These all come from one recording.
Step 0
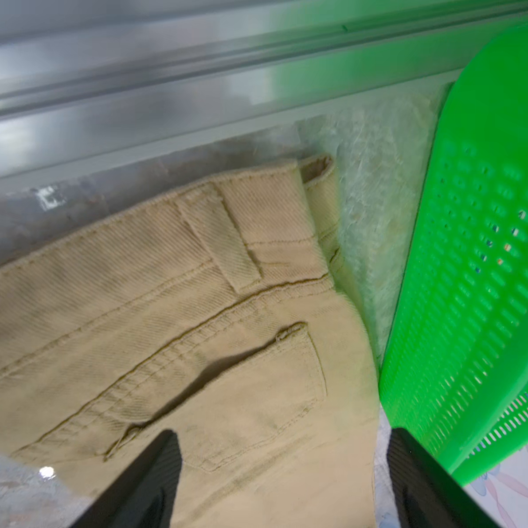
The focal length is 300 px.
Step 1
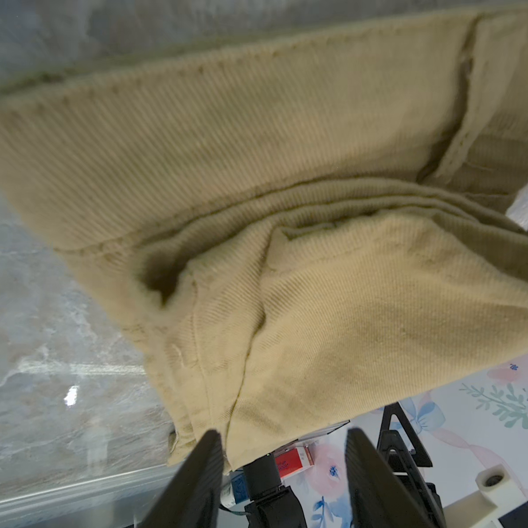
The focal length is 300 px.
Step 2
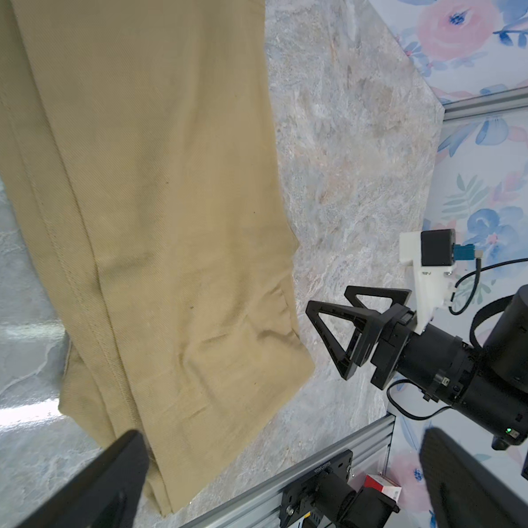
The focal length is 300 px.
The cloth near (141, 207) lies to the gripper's left.
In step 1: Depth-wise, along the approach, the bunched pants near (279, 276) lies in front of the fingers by 1.3 inches.
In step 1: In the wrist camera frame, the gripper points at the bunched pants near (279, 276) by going up.
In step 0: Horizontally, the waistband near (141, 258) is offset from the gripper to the left.
